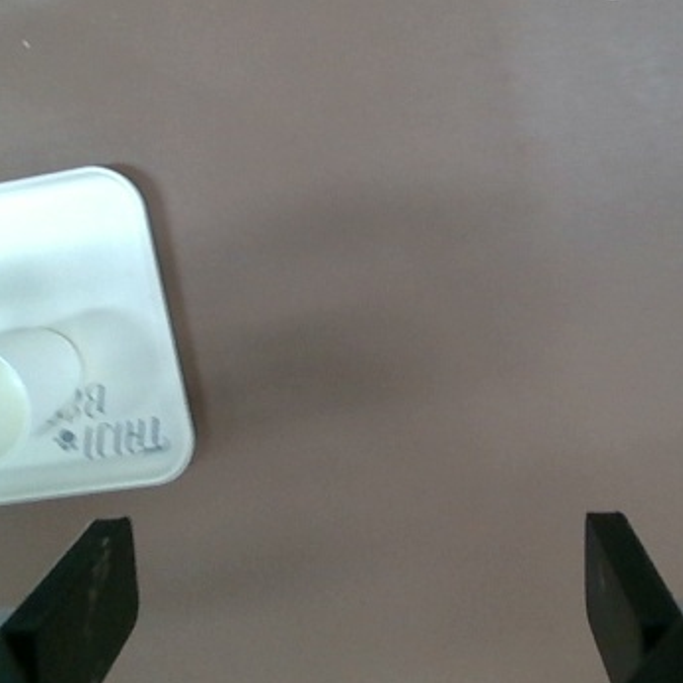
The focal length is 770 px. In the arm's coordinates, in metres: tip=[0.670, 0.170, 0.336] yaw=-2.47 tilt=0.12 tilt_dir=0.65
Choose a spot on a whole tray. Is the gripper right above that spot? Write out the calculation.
Whole tray: pixel (149, 285)
Going straight down, the gripper lands at: (452, 280)
Offset right in the picture ~ -0.205 m
Offset up in the picture ~ -0.003 m
Picture right, in the arm's axes = (cos(yaw), sin(yaw)) = (cos(-2.47), sin(-2.47)) = (-0.783, -0.622)
Picture up, in the arm's axes = (-sin(yaw), cos(yaw)) = (0.622, -0.783)
Move = offset right * picture right + offset up * picture up = -0.205 * (-0.783, -0.622) + (-0.003) * (0.622, -0.783) = (0.159, 0.130) m
Target = tip + move = (0.670, 0.170) + (0.159, 0.130) = (0.829, 0.300) m
Length of the move = sqrt(0.159**2 + 0.130**2) = 0.205 m
Lined up (within 0.02 m)? 0.205 >= 0.02, so no
